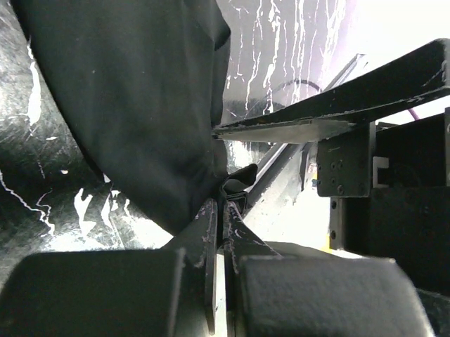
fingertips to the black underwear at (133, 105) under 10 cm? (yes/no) Yes
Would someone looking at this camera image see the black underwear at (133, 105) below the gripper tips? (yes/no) No
